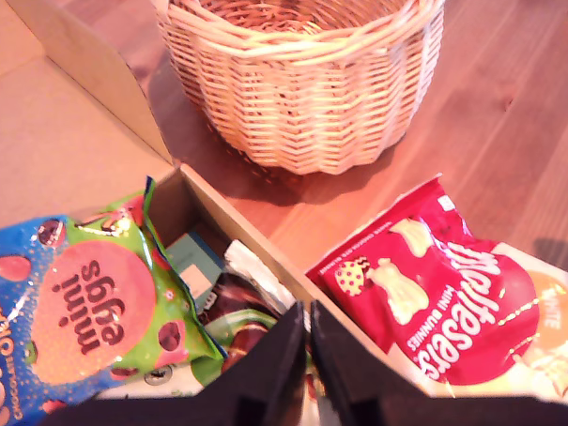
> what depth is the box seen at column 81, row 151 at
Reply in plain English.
The camera is 27.6 centimeters from the box seen at column 81, row 151.
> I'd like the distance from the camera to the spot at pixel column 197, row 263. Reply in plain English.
Its depth is about 29.3 centimeters.
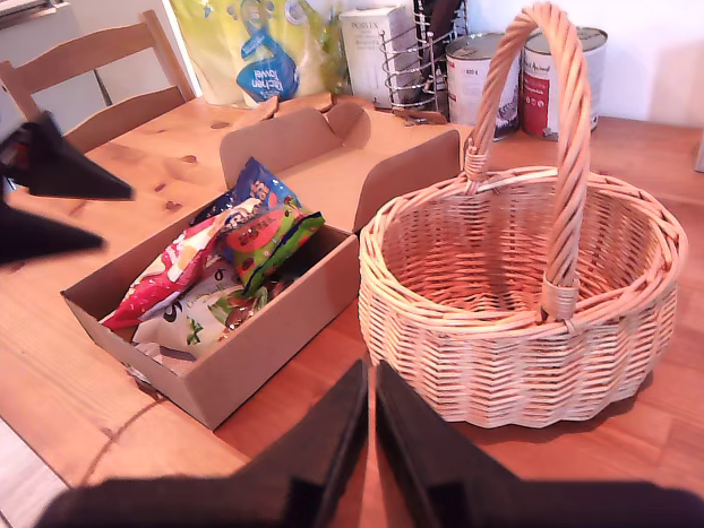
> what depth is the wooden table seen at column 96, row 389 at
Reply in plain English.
The camera is 47.1 centimeters from the wooden table seen at column 96, row 389.
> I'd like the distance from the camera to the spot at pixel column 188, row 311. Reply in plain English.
Its depth is about 45.2 centimeters.
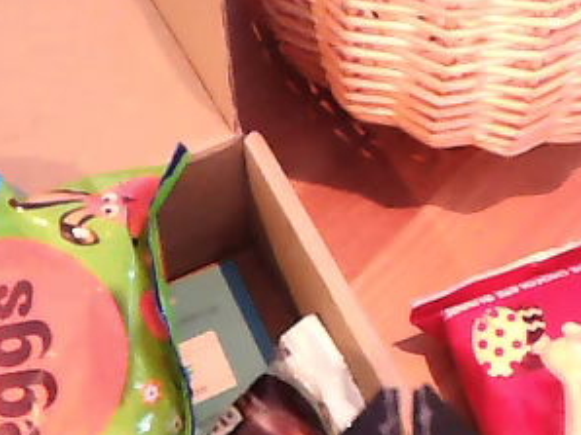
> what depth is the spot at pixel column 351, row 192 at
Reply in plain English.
The camera is 32.6 centimeters from the spot at pixel column 351, row 192.
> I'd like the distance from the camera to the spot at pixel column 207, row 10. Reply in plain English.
Its depth is about 23.8 centimeters.
